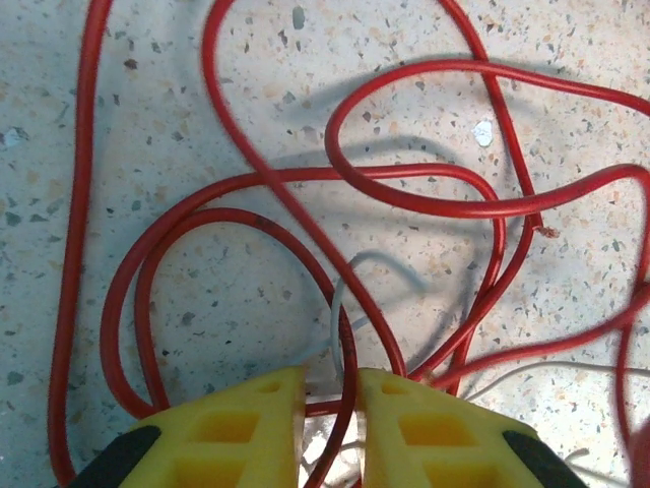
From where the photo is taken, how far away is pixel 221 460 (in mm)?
57

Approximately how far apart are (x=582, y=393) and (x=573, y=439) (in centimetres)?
1.7

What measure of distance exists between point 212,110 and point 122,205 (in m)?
0.029

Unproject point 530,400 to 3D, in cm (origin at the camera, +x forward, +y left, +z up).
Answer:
(13.2, -6.9, -5.3)

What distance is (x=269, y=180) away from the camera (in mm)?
95

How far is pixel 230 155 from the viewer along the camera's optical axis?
9.3 centimetres

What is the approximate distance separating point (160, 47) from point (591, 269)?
15.2 centimetres

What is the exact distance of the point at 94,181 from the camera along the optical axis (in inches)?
3.27

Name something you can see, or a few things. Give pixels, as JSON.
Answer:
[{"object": "red cables", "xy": [447, 63]}, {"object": "white cable", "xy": [335, 325]}]

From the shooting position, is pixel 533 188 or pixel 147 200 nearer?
pixel 147 200

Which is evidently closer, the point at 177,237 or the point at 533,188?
the point at 177,237

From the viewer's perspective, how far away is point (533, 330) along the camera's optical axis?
131mm

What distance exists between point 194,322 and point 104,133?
0.046 meters

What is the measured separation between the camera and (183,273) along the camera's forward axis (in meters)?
0.090

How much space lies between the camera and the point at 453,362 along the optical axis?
0.119 metres

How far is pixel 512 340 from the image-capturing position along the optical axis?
12.8 centimetres

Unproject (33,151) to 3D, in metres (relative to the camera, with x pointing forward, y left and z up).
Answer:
(0.079, 0.059, 0.018)

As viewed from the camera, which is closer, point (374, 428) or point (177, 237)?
point (374, 428)
